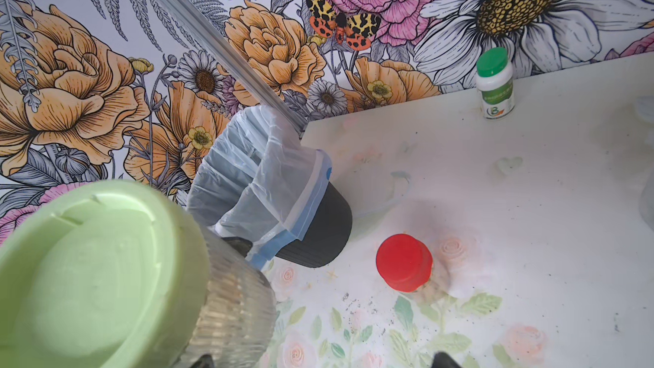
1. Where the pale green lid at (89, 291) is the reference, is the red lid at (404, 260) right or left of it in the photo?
right
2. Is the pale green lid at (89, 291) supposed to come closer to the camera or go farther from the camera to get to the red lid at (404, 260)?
farther
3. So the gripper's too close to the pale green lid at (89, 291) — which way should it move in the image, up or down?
down
